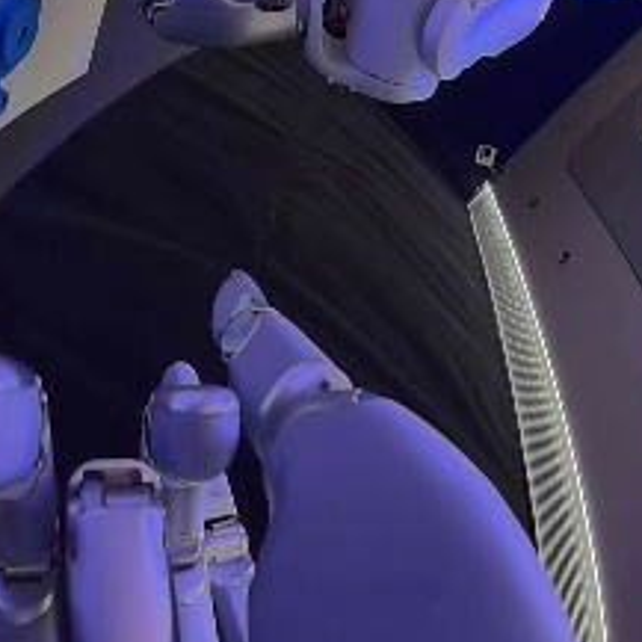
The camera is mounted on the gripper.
Check which of pixel (x=161, y=323) and pixel (x=531, y=119) is farther from the camera. Answer in JSON.
Answer: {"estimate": "pixel (x=531, y=119)"}
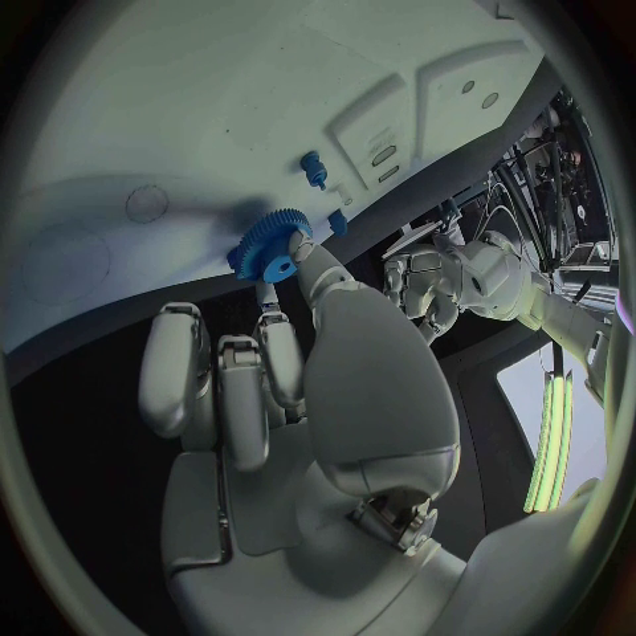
Check which of pixel (x=455, y=225) and pixel (x=329, y=125) is farther from the camera. Answer in JSON.
Answer: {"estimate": "pixel (x=455, y=225)"}
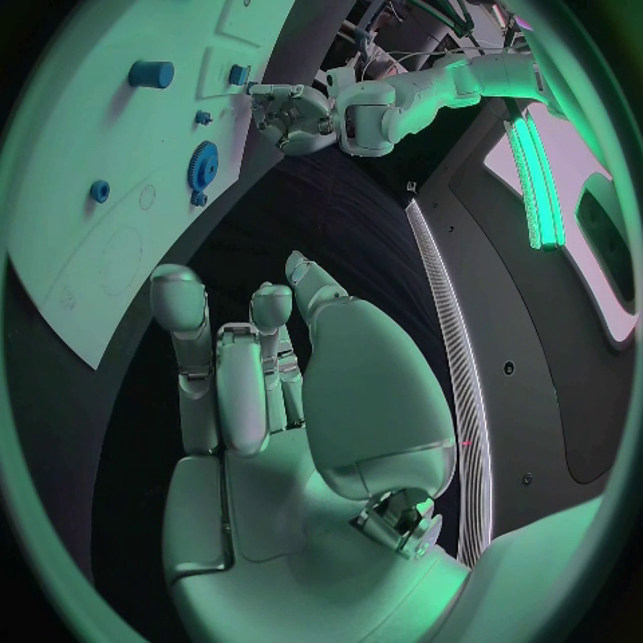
Check which of pixel (x=369, y=165) and pixel (x=335, y=165) is farther from the camera. Answer in JSON.
Answer: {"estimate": "pixel (x=369, y=165)"}
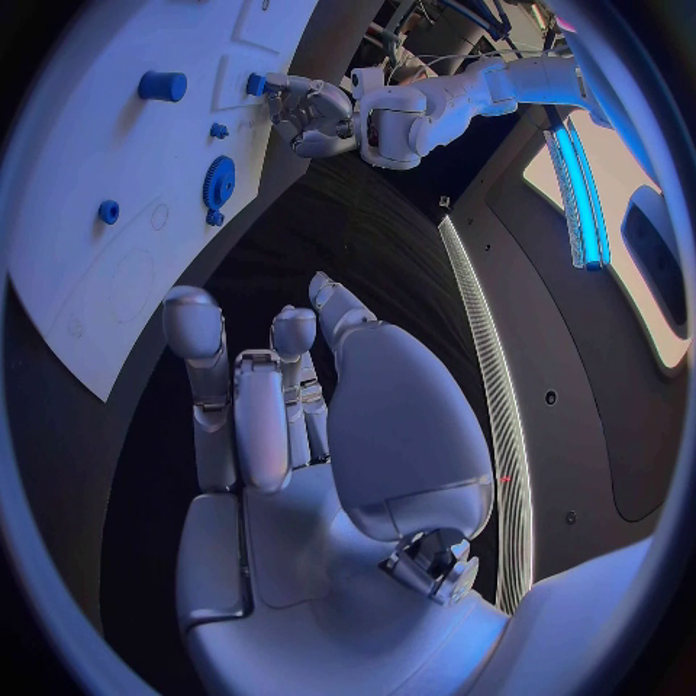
Check which of pixel (x=387, y=193) and pixel (x=496, y=376) is farther from the camera. Answer in JSON.
Answer: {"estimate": "pixel (x=387, y=193)"}
